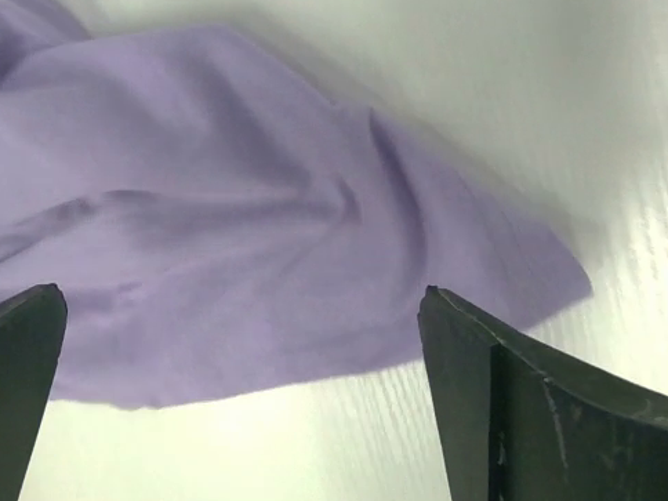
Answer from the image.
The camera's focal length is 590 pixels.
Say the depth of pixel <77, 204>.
Depth: 22.2 cm.
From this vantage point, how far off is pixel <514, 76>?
Roughly 18.0 cm.
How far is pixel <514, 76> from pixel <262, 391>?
Just about 15.0 cm.
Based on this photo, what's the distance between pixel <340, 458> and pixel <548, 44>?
roughly 16.5 cm
